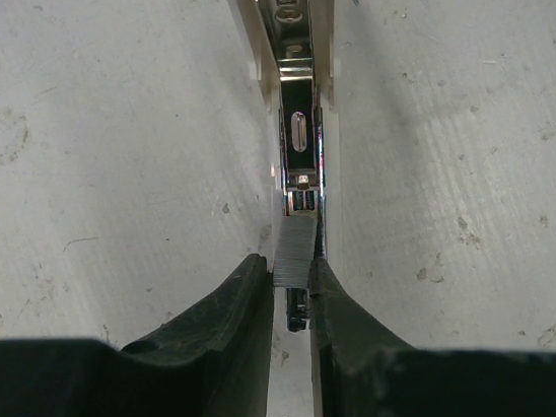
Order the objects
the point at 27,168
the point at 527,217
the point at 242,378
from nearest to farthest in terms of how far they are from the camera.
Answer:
the point at 242,378 < the point at 527,217 < the point at 27,168

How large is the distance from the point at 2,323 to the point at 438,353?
0.762 ft

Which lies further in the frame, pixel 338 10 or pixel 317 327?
pixel 338 10

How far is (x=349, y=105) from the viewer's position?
188 mm

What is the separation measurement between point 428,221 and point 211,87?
11.1 cm

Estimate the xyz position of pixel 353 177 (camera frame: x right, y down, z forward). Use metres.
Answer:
(0.033, -0.014, 0.190)

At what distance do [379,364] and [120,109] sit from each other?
192 millimetres

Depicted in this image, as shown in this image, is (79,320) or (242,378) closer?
(242,378)

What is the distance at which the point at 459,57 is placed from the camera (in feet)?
0.60

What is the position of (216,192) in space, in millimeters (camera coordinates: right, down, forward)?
(-27, -7, 197)

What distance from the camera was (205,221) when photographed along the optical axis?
0.650ft

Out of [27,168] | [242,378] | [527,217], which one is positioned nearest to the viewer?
[242,378]

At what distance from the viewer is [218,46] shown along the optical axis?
0.630 ft

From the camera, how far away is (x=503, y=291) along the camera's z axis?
0.19 m

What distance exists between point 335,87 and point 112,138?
0.10 meters

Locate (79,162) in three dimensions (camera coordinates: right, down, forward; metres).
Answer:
(-0.089, -0.020, 0.202)

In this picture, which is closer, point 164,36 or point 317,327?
point 317,327

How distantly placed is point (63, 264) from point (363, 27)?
17.0cm

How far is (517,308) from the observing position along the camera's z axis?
187 millimetres

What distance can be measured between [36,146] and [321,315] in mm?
170

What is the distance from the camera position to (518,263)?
0.607 feet

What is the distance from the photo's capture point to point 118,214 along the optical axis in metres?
0.20

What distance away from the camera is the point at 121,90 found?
0.20m
